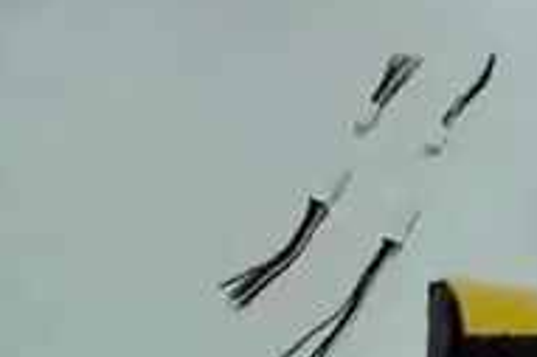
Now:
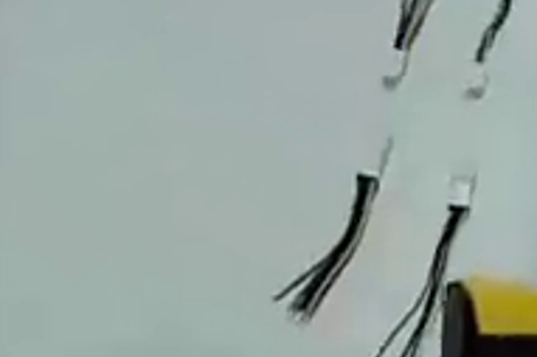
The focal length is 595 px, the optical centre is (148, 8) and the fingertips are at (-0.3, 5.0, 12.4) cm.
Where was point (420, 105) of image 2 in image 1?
[381, 152]
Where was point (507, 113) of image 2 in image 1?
[457, 173]
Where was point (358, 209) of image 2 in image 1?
[304, 227]
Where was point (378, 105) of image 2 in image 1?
[344, 146]
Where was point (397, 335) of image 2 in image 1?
[312, 338]
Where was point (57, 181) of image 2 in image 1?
[61, 163]
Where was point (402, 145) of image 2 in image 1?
[356, 182]
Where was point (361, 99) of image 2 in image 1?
[329, 138]
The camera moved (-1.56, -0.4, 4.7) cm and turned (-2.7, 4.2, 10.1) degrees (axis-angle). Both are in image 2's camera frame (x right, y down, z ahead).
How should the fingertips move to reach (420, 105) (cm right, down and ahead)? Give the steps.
Same point in image 1: (381, 152)
Lens distortion: large, but it has little effect on this depth
Without the rotation = (381, 152) rotated by (2.7, -4.2, -10.1) degrees = (349, 82)
Disparity in x = 349 − 420 = -71 px
Pixels from centre = 349 − 148 = 201 px
Depth = (focal length × move right − pixels from centre × move ahead) / disparity = (595 × (-1.56) − 201 × 4.7) / (-71) = (-928.2 − 944.7) / (-71) = -1872.9 / (-71) = 26.4 cm
Right of the camera ≈ 13.1 cm
Down from the camera ≈ 4.7 cm
From the fingertips = (right, down, depth) − fingertips = (13.1, 4.7, 26.4) − (-0.3, 5.0, 12.4) = (13.4, -0.3, 14.0) cm
Would closing now pinch that exact spot? no
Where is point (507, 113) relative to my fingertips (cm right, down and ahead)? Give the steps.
Same point in image 1: (457, 173)
Lens distortion: too large to triangulate
Estimated depth ≈ 23.6 cm
Right of the camera ≈ 16.6 cm
Down from the camera ≈ 4.9 cm
From the fingertips = (right, down, depth) − fingertips = (16.6, 4.9, 23.6) − (-0.3, 5.0, 12.4) = (16.9, -0.1, 11.2) cm
Would closing now pinch that exact spot? no
